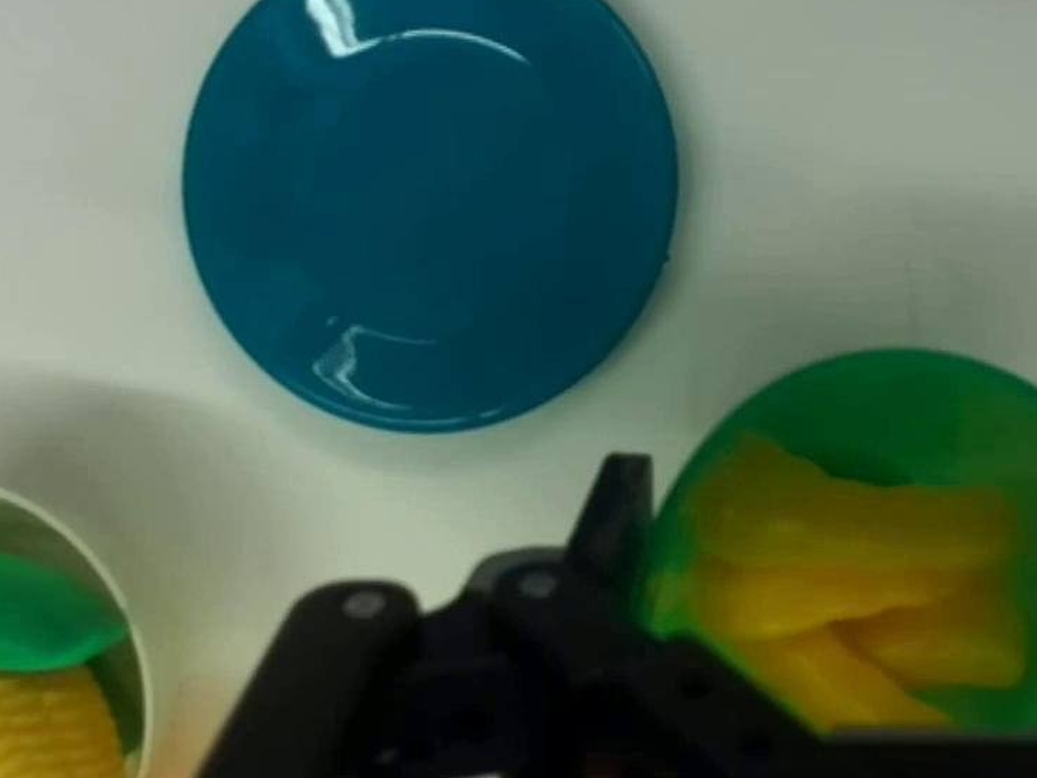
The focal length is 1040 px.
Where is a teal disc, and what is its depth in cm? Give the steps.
Location: (428, 177)
Endpoints: (182, 181), (677, 181)
Size in the image = 677 - 182 = 495 px
Physical size ~ 9.8 cm
Depth = focal length * physical size / size in the image = 1040 * 9.8 / 495 = 20.6 cm
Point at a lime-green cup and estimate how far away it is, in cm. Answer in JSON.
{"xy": [910, 396], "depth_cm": 15.1}
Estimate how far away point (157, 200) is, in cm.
21.5
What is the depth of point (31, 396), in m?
0.21
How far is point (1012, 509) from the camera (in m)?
0.15
